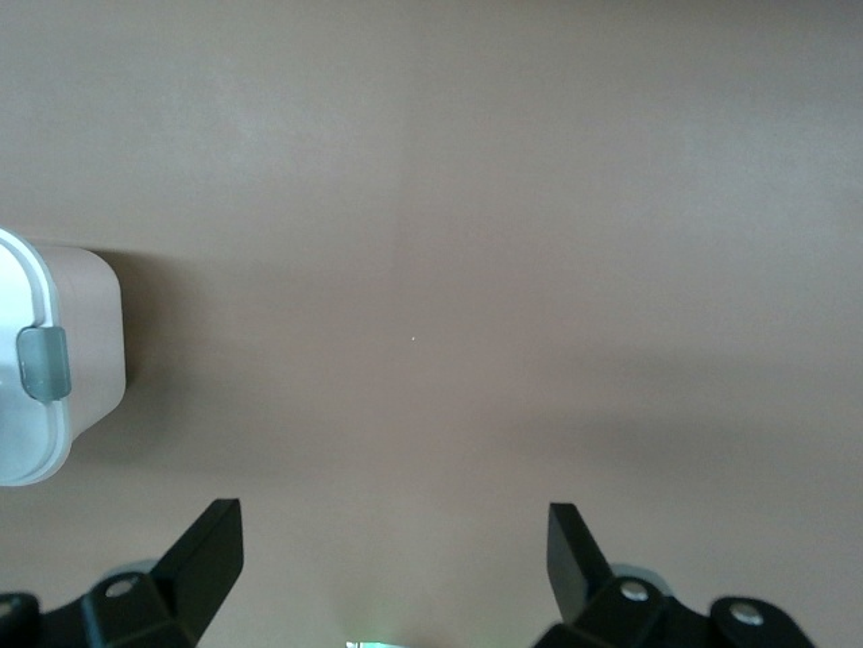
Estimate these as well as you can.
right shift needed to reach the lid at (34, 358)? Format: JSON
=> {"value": false}
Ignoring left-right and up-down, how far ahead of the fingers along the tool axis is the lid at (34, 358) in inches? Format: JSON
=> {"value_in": 10.6}
